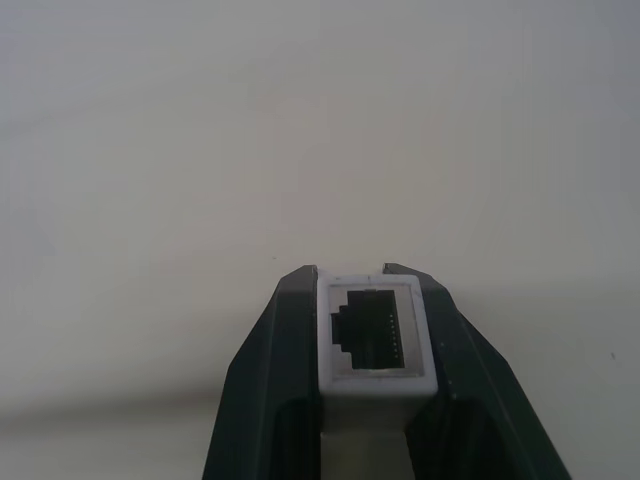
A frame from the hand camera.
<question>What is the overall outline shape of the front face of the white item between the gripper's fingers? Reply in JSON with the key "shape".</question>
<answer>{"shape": "rectangle"}</answer>
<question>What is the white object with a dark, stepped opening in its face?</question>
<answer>It looks like a network cable coupler with an Ethernet-style socket.</answer>
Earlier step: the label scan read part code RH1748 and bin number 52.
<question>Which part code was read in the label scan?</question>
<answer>The part code read was RH1748.</answer>
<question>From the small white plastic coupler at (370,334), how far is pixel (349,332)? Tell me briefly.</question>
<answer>Approximately 0.4 cm.</answer>
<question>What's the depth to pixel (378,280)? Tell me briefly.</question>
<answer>It's 7.5 cm away.</answer>
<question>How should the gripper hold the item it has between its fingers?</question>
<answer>Gently, by its sides, keeping the opening clear.</answer>
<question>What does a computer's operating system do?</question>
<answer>It manages the computer's hardware and lets other programs run on it.</answer>
